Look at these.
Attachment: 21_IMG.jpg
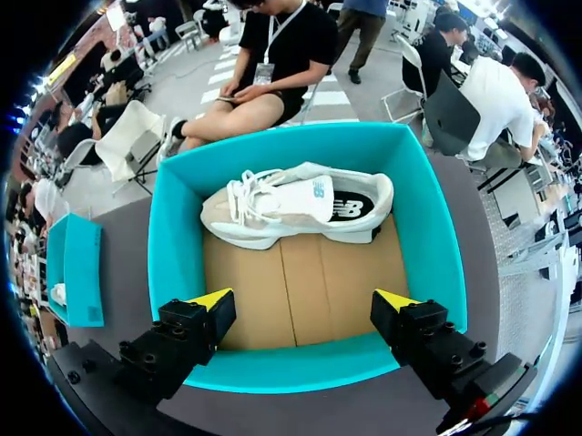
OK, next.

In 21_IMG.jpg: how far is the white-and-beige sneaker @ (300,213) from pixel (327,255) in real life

A straight line from pixel (327,255) to the white-and-beige sneaker @ (300,213) would be 12.7 centimeters long.

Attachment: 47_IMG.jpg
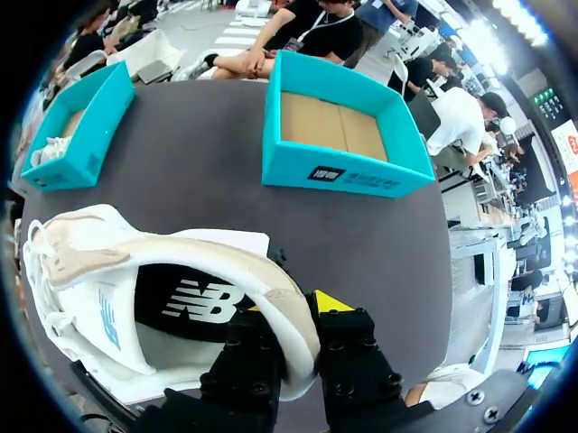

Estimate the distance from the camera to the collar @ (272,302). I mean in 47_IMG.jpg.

The collar @ (272,302) has a depth from the camera of 7.3 centimeters.

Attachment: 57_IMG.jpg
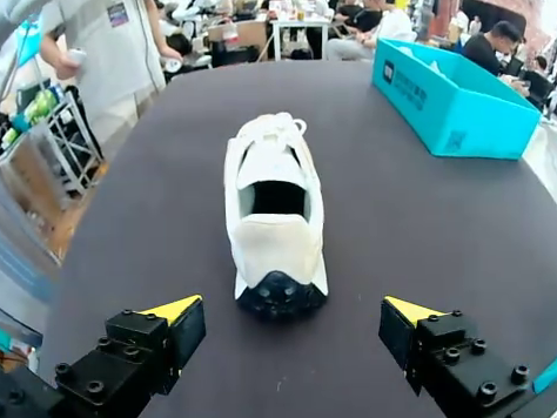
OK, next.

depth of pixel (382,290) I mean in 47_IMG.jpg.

Along the camera's viewing axis, pixel (382,290) is 40.6 centimeters out.

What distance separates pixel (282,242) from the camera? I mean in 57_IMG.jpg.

Seen from the camera, pixel (282,242) lies at a depth of 16.6 centimeters.

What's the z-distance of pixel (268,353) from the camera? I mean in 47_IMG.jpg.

Pixel (268,353) has a depth from the camera of 6.5 centimeters.

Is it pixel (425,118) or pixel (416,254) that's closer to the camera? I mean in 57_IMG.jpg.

Of pixel (425,118) and pixel (416,254), the camera is closer to pixel (416,254).

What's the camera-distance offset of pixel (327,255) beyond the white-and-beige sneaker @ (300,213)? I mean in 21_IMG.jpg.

Relative to the camera, pixel (327,255) is deeper than the white-and-beige sneaker @ (300,213) by 9.6 centimeters.

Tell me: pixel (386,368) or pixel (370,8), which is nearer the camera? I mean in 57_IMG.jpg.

Looking at pixel (386,368) and pixel (370,8), what sits nearer the lens is pixel (386,368).

